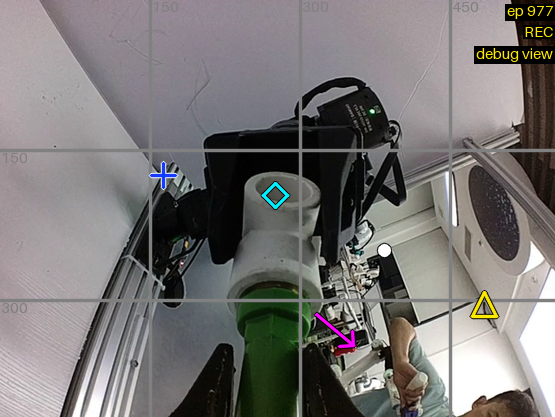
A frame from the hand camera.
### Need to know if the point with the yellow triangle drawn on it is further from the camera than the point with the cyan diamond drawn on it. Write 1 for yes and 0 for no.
1

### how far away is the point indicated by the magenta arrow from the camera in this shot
418.7 cm.

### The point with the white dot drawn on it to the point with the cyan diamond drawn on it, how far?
634.3 cm.

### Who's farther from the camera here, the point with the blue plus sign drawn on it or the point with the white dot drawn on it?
The point with the white dot drawn on it.

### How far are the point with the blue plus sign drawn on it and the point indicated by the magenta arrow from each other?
449.3 cm.

